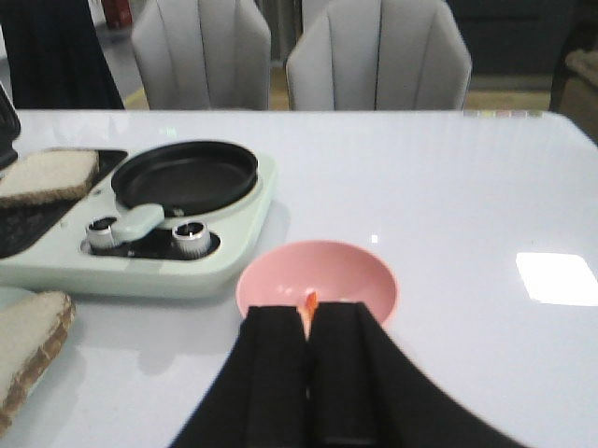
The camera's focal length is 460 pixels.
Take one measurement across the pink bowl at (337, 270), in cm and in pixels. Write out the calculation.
True span ≈ 13.0 cm
Edge pixels: (241, 276), (397, 284)
Span in pixels = √((397 - 241)² + (284 - 276)²) = 156 px
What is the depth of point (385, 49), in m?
1.261
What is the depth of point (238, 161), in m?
0.568
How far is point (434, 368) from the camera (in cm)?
37.5
